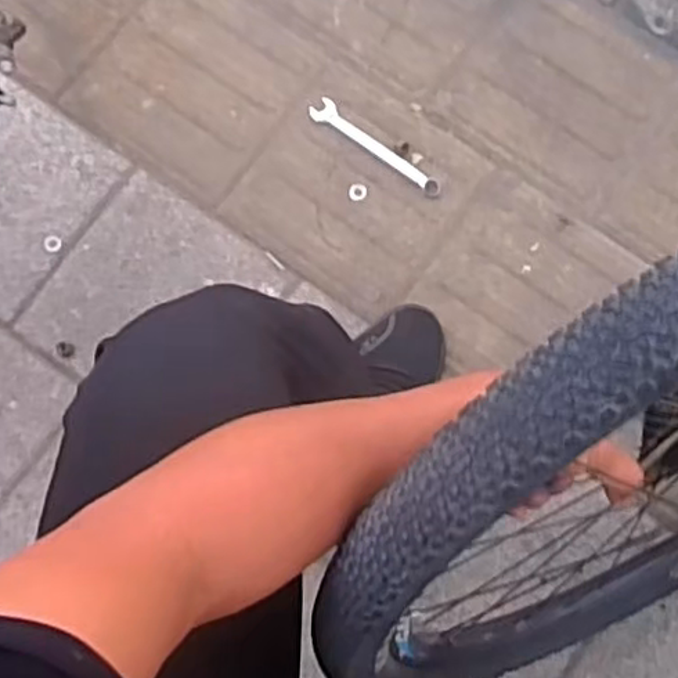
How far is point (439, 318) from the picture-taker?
1008 millimetres

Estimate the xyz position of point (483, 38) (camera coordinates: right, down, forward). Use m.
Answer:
(0.182, -0.378, 1.060)

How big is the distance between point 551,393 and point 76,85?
0.897 m

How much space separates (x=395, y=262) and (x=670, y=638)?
1.719 feet

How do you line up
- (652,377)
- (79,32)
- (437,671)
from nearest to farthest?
(652,377)
(437,671)
(79,32)

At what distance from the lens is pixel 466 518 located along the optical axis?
0.415 metres

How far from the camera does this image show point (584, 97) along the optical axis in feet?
3.392

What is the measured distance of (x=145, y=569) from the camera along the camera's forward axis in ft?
1.274

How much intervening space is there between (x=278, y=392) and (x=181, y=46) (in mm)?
702

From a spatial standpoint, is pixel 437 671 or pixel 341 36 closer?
pixel 437 671

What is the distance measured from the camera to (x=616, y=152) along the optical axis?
3.310 ft

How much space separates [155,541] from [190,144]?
753mm

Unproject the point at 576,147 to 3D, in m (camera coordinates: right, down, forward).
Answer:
(0.290, -0.235, 1.022)

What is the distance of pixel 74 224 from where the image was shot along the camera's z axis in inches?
42.17

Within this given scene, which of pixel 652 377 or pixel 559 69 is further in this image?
pixel 559 69

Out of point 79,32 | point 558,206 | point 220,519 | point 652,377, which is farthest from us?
point 79,32

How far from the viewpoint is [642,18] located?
104.1cm

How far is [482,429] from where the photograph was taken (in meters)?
0.404

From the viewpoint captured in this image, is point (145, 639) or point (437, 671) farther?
point (437, 671)

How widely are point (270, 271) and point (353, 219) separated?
117 millimetres

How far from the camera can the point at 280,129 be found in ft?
3.469

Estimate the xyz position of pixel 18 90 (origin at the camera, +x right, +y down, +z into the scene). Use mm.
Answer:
(-392, -308, 1110)

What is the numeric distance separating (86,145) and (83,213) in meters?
0.090
